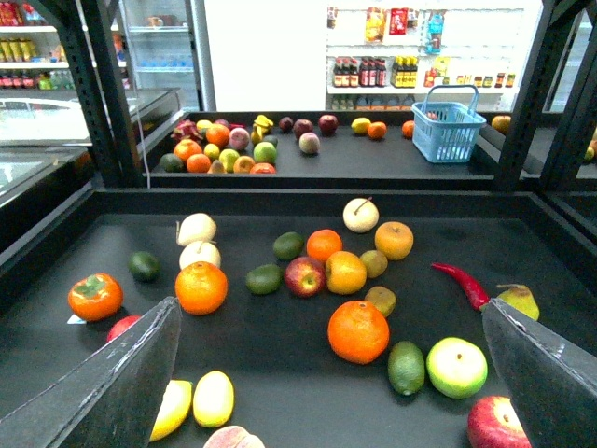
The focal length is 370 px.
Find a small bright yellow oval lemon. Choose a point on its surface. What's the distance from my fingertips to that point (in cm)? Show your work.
Where the fingertips would meet: at (327, 312), depth ≈ 10.0 cm
Small bright yellow oval lemon: at (213, 399), depth ≈ 49.2 cm
Ahead = object depth - fingertip depth = 49.2 - 10.0 = 39.2 cm
Right of the fingertips ≈ -12.2 cm
Down from the fingertips ≈ 20.4 cm
Distance = sqrt(ahead^2 + right^2 + down^2) = sqrt(39.2^2 + (-12.2)^2 + 20.4^2) = 45.8 cm
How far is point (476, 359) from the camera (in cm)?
52.5
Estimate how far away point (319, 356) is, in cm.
60.4
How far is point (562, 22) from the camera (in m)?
0.78
